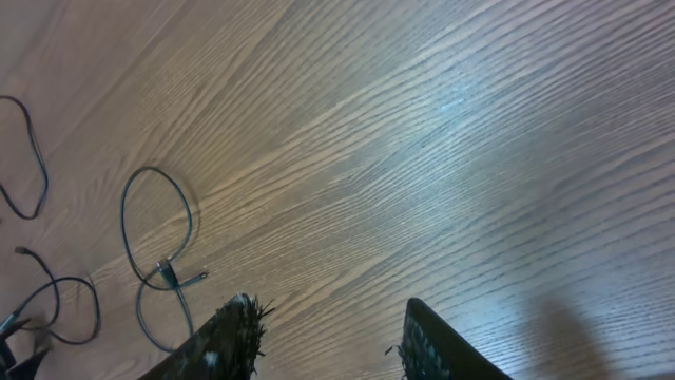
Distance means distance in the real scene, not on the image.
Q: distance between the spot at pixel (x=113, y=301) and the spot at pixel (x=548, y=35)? 70.0 centimeters.
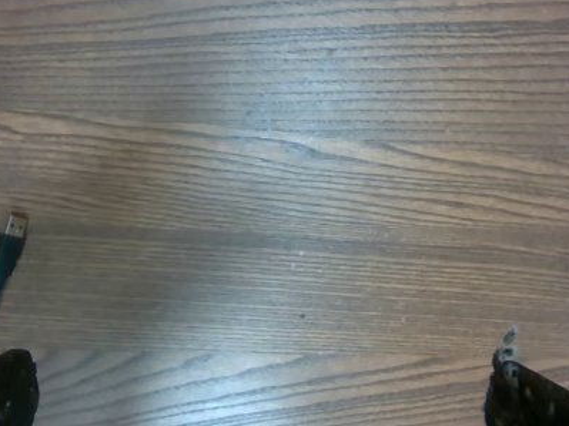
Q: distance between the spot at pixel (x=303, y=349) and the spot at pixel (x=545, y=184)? 22.6 centimeters.
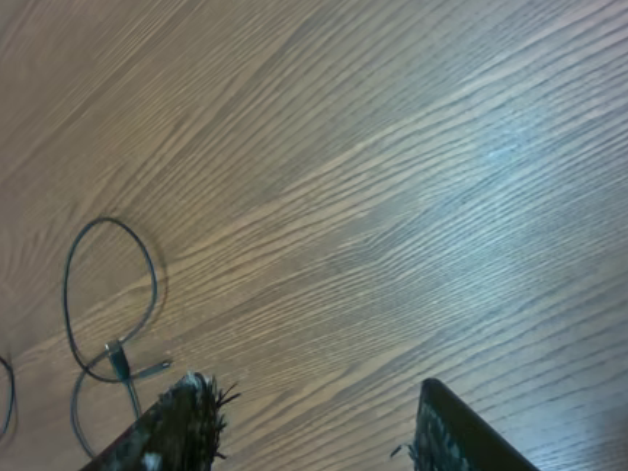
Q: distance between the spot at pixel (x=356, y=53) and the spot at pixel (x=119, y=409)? 45.7 centimeters.
